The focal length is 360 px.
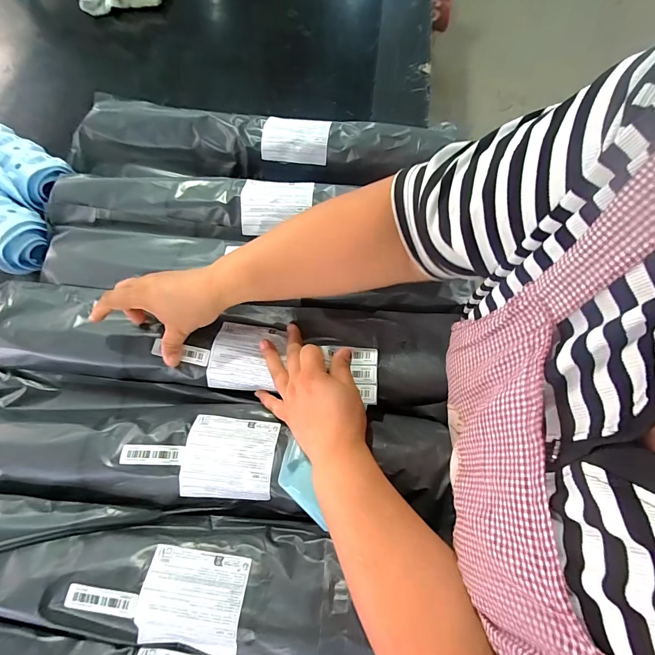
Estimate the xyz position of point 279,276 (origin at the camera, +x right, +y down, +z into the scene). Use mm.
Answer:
(-51, -54, 379)

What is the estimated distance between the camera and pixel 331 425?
0.345 meters

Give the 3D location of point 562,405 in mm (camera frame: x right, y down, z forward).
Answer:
(148, 50, 226)

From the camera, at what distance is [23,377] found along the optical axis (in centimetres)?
47.0

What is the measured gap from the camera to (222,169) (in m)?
0.585

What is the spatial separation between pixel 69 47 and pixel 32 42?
3.18 inches

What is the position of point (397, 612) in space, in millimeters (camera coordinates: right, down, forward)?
(51, 208, 262)

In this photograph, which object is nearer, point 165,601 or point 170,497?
point 165,601

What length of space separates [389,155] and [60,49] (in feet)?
2.566

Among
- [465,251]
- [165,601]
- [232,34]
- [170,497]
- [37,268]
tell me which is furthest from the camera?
[232,34]

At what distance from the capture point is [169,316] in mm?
392

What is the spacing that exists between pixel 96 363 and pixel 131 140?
1.220 feet

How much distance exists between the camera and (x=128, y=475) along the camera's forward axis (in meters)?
0.396

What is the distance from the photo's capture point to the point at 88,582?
0.354 meters

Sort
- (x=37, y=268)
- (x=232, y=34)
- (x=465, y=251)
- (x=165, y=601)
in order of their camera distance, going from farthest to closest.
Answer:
1. (x=232, y=34)
2. (x=37, y=268)
3. (x=165, y=601)
4. (x=465, y=251)

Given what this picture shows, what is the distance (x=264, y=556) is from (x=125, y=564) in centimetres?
14.0

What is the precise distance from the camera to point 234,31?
75.7cm

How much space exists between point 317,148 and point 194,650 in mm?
632

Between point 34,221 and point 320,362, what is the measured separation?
18.89 inches

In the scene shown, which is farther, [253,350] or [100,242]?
[100,242]

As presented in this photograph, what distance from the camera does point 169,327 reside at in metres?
0.404

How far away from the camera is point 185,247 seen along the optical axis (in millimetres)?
490

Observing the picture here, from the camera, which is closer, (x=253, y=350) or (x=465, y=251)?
(x=465, y=251)
